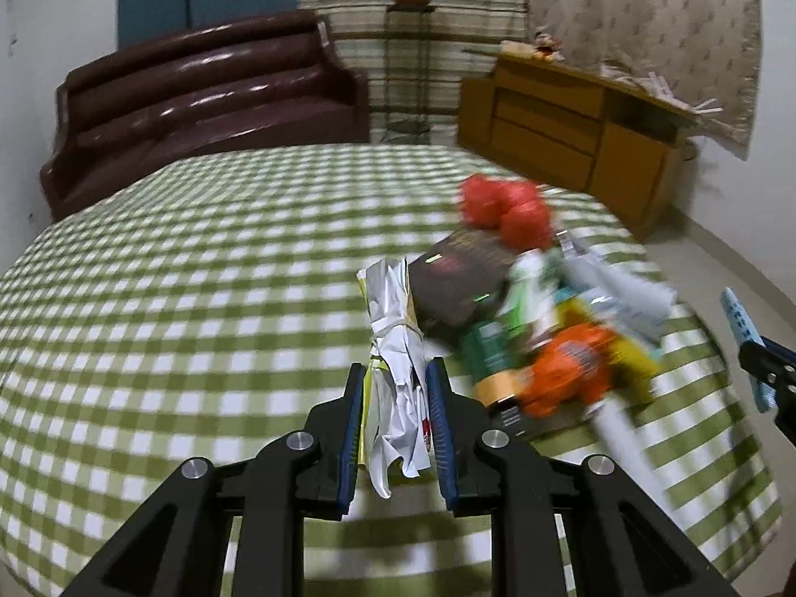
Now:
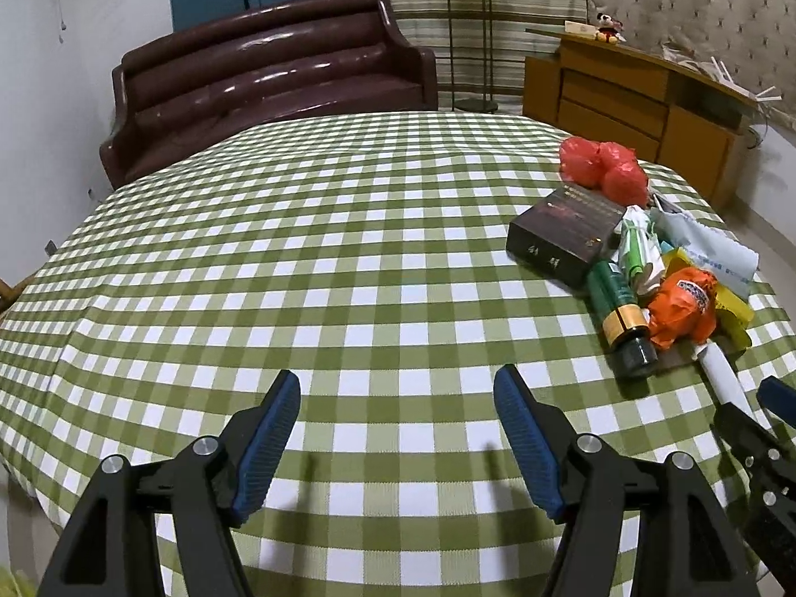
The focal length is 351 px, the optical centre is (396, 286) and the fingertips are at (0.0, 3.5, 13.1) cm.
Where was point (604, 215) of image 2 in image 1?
[492, 265]
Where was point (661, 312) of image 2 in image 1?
[541, 377]
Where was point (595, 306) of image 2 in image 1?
[473, 369]
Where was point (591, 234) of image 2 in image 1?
[477, 286]
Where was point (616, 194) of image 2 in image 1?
[516, 235]
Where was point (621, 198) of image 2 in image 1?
[521, 240]
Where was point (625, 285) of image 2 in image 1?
[505, 348]
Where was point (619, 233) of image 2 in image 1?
[509, 284]
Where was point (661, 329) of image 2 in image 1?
[539, 397]
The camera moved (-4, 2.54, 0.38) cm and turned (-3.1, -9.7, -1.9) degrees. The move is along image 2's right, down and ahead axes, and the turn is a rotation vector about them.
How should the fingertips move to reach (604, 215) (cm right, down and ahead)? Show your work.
Same point in image 1: (492, 265)
Lens distortion: too large to triangulate
Estimated depth ~ 20.6 cm
Right of the camera ~ 14.3 cm
Down from the camera ~ -4.9 cm
Offset = (right, down, depth) - fingertips = (14.3, -4.9, 20.6) - (0.0, 3.5, 13.1) = (14.3, -8.4, 7.5) cm
Between the fingers? no
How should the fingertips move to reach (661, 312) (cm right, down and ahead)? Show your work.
Same point in image 1: (541, 377)
Lens distortion: noticeable, but triangulation still works here
Without the rotation = (541, 377) rotated by (3.1, 9.7, 1.9) degrees = (611, 370)
Disparity in y = 370 - 312 = 58 px
Pixels from centre = 370 - 286 = 84 px
Depth = (focal length * move down - pixels from centre * move ahead) / disparity = (351 * 2.54 - 84 * 0.38) / 58 = (891.54 - 31.92) / 58 = 859.62 / 58 = 14.8 cm
Right of the camera ~ 14.2 cm
Down from the camera ~ 1.4 cm
Offset = (right, down, depth) - fingertips = (14.2, 1.4, 14.8) - (0.0, 3.5, 13.1) = (14.2, -2.1, 1.7) cm
Between the fingers? no
